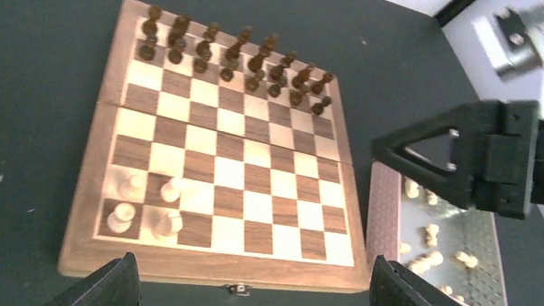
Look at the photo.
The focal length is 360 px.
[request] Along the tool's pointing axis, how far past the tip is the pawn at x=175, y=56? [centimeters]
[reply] 30.3 centimeters
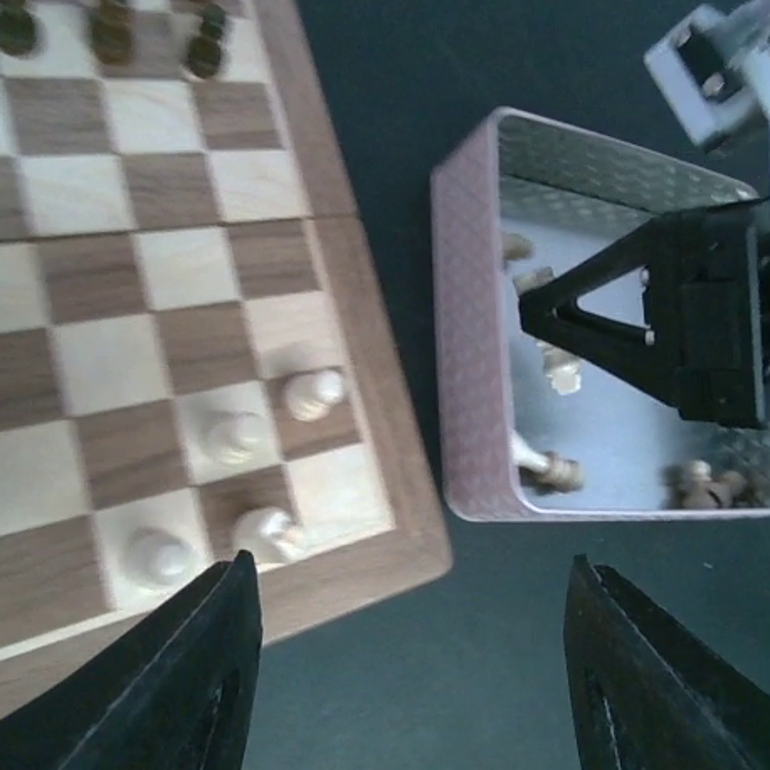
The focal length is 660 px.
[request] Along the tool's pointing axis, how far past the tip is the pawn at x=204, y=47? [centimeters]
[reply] 19.2 centimeters
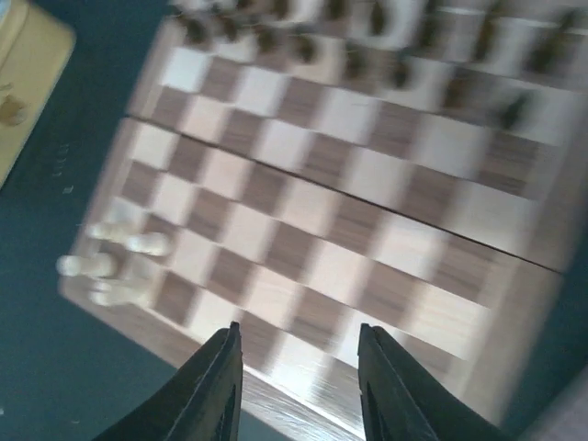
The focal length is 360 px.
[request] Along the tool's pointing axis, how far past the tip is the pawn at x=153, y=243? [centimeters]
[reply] 12.8 centimeters
